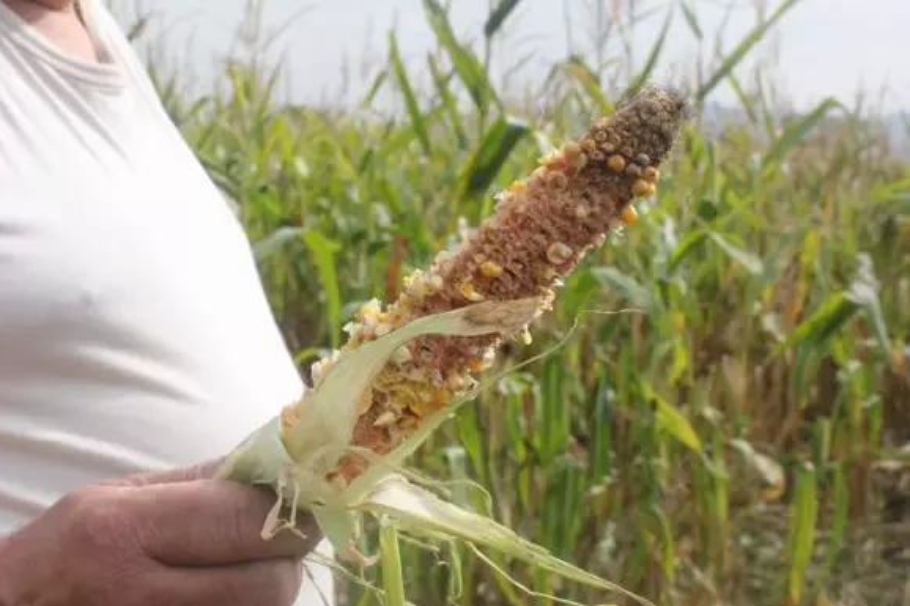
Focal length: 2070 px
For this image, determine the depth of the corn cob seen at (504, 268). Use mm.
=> I'd say 689 mm.
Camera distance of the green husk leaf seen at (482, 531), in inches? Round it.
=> About 30 in.
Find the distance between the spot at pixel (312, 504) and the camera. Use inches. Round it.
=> Looks like 29 in.
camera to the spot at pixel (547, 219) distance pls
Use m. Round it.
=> It's about 0.68 m away.
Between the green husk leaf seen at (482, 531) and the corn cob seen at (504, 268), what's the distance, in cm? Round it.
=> 12 cm
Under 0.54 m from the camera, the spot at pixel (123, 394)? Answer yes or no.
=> no
